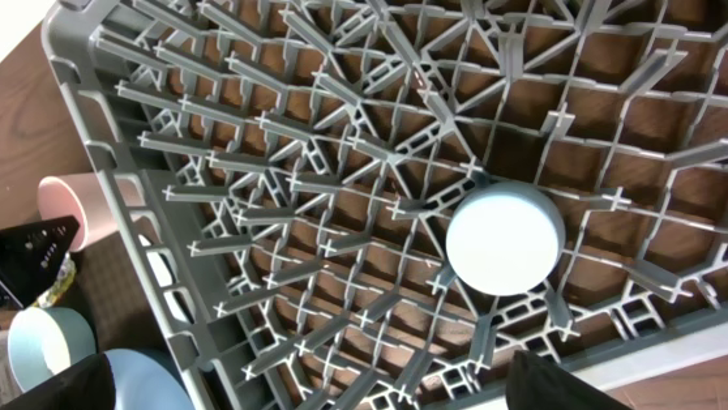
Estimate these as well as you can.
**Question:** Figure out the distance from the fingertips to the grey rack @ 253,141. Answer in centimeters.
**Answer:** ~34.3 cm

